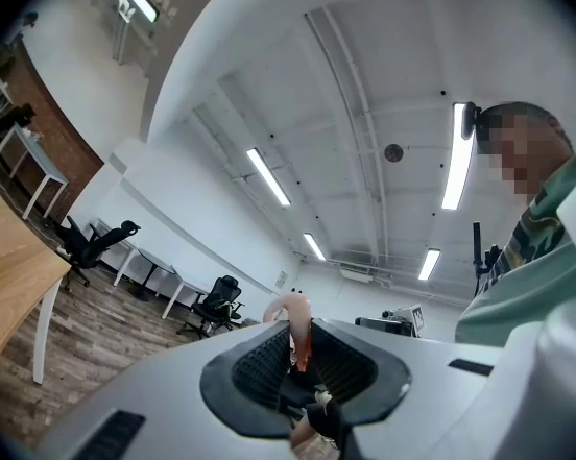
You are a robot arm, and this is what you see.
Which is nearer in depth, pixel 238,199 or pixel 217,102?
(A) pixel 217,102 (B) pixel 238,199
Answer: (A)
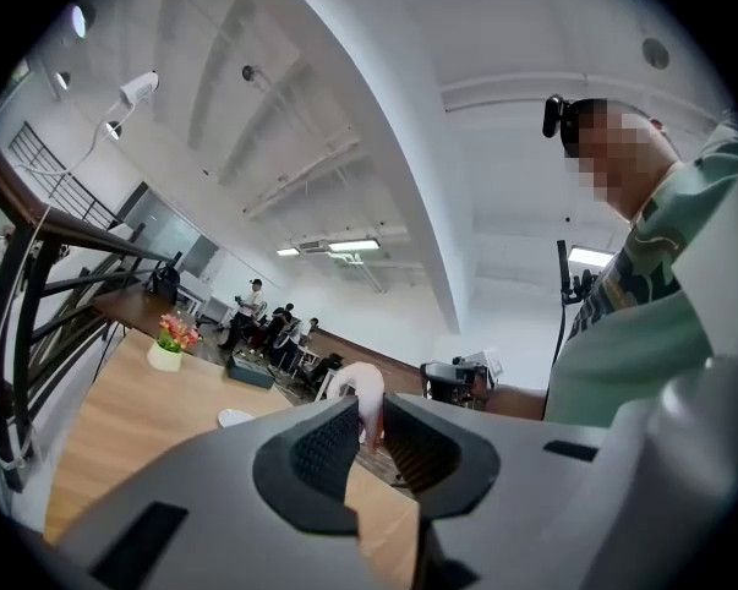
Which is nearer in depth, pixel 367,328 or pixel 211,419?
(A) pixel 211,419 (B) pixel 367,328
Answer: (A)
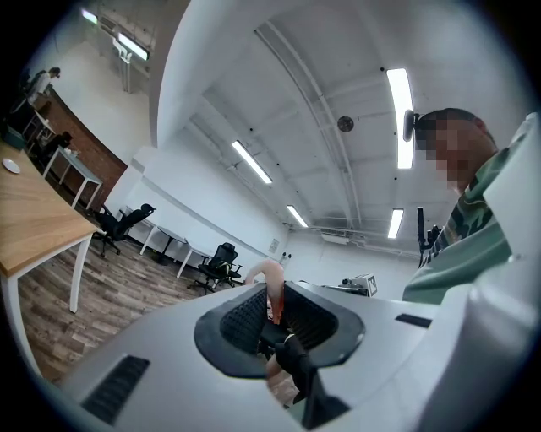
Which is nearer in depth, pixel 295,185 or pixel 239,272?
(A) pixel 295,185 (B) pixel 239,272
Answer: (A)
